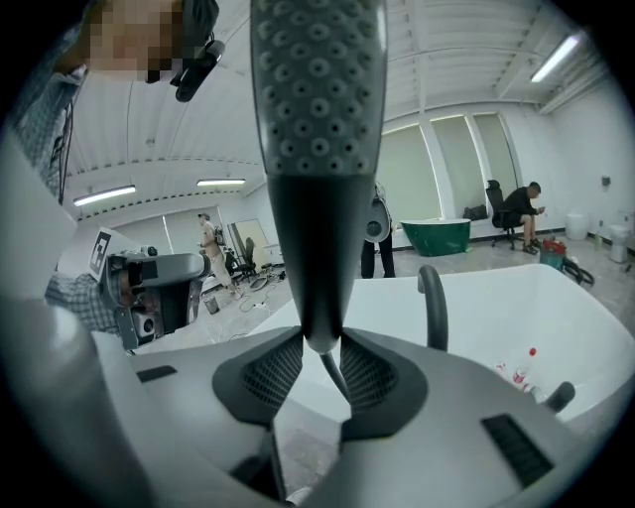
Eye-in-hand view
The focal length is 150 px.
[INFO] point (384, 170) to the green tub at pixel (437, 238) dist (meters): 1.85
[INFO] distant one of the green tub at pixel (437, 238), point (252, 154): point (252, 154)
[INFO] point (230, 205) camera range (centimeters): 458
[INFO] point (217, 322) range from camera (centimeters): 203
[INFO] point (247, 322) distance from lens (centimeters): 190
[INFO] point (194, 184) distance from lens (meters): 3.09
